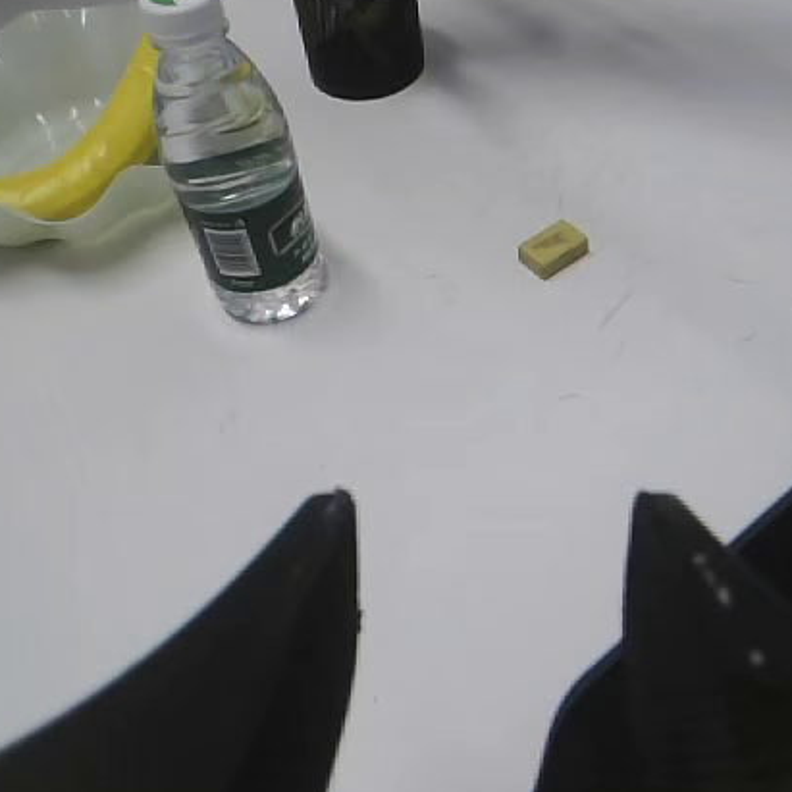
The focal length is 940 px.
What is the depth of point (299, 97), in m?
0.63
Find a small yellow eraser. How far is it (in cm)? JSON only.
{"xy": [557, 245], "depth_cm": 49.3}
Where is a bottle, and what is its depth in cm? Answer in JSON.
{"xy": [228, 157], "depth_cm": 41.4}
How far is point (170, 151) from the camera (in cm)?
41.6
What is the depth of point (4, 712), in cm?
35.9
